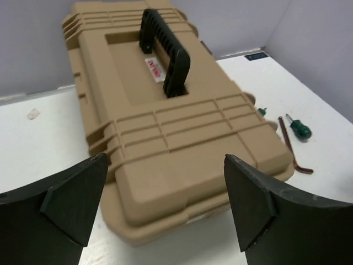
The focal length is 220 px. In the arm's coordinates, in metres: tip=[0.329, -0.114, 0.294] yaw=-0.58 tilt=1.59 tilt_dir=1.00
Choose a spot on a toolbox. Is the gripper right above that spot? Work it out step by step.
Toolbox: pixel (182, 166)
Going straight down, the gripper lands at: (154, 199)
Error right in the picture ≈ 0.026 m
Error up in the picture ≈ 0.036 m
Picture right, in the arm's axes = (cos(yaw), sin(yaw)) = (cos(-0.58), sin(-0.58)) = (0.836, -0.548)
Picture up, in the arm's axes = (-sin(yaw), cos(yaw)) = (0.548, 0.836)
Move = error right × picture right + error up × picture up = 0.026 × (0.836, -0.548) + 0.036 × (0.548, 0.836) = (0.041, 0.016) m
Target = tip + move = (0.329, -0.114) + (0.041, 0.016) = (0.370, -0.098) m
Distance to move = √(0.041² + 0.016²) = 0.044 m
Lined up (within 0.02 m)? 0.044 ≥ 0.02, so no
